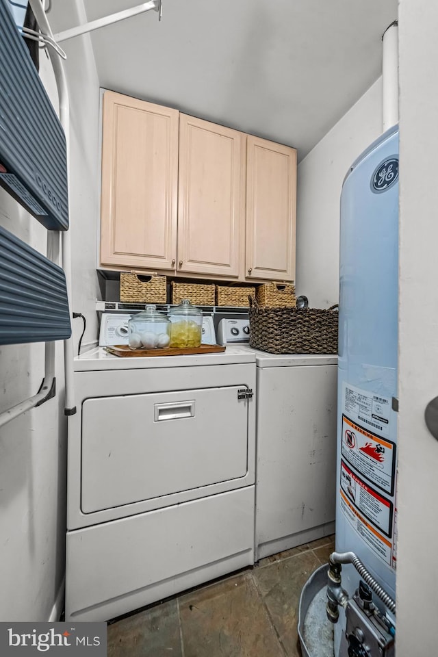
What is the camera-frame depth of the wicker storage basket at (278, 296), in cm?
180.6
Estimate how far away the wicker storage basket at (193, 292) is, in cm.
172.4
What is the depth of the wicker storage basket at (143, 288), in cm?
158.9
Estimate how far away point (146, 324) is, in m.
1.108
